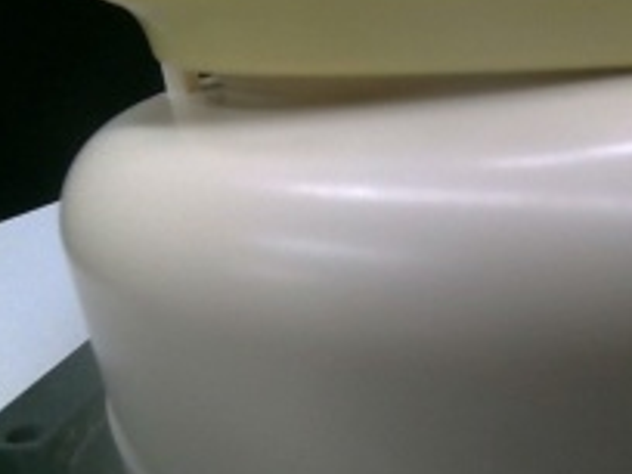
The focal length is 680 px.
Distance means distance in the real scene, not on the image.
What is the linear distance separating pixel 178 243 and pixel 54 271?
32.2 centimetres

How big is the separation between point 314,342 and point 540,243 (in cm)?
1.6

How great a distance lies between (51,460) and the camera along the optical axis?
2.60 inches

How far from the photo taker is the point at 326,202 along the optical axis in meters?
0.05

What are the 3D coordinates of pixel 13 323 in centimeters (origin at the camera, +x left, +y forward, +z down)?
(12.5, 31.0, 3.8)

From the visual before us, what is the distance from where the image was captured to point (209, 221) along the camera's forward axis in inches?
1.95

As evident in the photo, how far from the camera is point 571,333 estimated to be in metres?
0.04

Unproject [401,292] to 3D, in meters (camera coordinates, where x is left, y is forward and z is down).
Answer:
(-0.005, 0.042, 0.004)

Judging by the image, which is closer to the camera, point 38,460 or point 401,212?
point 401,212

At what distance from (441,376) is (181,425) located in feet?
0.07

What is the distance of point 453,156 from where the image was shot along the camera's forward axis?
1.82 inches

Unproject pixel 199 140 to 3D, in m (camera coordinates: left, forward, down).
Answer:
(0.009, 0.056, -0.007)

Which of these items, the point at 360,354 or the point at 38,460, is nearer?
the point at 360,354

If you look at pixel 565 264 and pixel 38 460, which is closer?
pixel 565 264

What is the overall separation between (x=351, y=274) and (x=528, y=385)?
13 mm

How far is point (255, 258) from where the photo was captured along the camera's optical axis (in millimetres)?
46

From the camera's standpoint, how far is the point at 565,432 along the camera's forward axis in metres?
0.04

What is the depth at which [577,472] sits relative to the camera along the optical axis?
1.65 inches

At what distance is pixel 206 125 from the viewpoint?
58 mm

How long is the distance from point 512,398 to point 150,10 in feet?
0.13

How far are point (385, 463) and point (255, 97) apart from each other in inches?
1.30
